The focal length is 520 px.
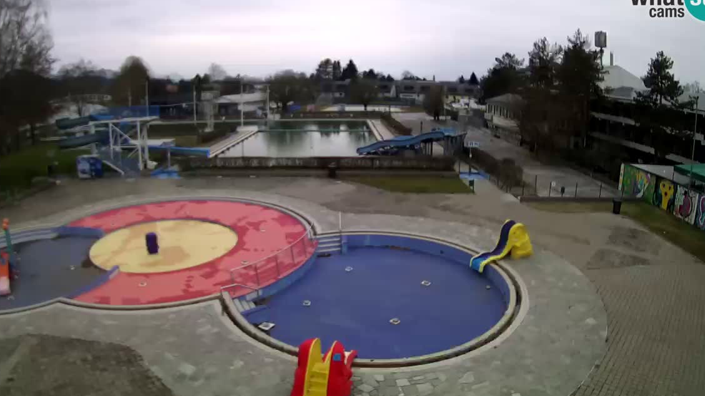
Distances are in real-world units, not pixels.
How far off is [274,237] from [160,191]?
10264 millimetres

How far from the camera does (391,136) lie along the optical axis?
170 ft

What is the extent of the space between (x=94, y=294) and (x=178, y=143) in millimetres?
32977

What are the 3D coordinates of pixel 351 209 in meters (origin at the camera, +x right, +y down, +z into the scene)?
(-0.04, 0.54, 23.84)

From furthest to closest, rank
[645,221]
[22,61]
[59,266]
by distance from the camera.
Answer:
[22,61] → [645,221] → [59,266]

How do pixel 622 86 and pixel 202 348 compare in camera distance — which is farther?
pixel 622 86

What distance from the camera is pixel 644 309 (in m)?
14.0

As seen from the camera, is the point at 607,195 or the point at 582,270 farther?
the point at 607,195

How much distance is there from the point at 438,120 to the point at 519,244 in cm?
5251

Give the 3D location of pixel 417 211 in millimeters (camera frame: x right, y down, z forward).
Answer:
(2932, 617, 23744)

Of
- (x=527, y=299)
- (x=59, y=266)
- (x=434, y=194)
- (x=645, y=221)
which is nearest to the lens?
(x=527, y=299)

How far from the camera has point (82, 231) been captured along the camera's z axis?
69.5 ft

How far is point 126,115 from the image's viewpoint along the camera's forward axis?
107ft

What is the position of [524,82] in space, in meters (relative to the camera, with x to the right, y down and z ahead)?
(13.77, -9.33, 42.14)

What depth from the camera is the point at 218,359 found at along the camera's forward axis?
11.3m

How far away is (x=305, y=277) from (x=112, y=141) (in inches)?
846

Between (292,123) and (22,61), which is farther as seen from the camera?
(292,123)

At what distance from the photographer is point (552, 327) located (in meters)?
12.9

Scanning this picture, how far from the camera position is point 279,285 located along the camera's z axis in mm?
16119

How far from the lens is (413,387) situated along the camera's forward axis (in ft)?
34.3

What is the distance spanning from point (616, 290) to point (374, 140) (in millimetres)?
38271

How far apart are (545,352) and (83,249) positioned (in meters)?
16.4

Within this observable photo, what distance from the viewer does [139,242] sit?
64.8 ft
